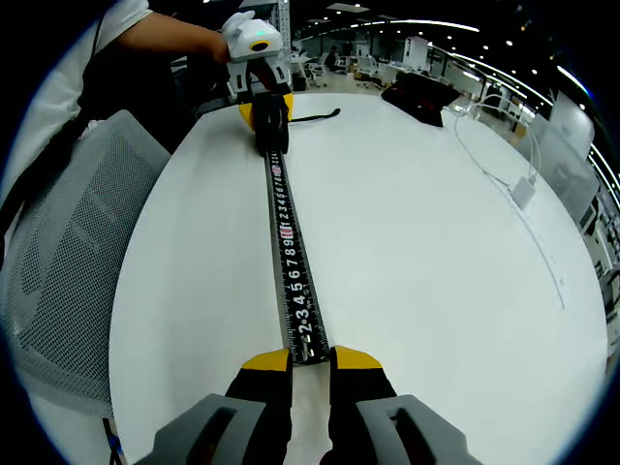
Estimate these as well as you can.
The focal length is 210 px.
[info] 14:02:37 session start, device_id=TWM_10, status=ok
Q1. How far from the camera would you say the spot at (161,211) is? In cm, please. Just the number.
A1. 20.8

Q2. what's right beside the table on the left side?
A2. a grey mesh chair

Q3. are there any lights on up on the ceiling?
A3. yes, there are bright strip lights on the ceiling.

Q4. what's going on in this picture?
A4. a black tape measure is stretched across a white table between two grippers, with an office in the background.

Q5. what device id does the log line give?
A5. the device id is TWM_10.

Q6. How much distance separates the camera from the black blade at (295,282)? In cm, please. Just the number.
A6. 14.6

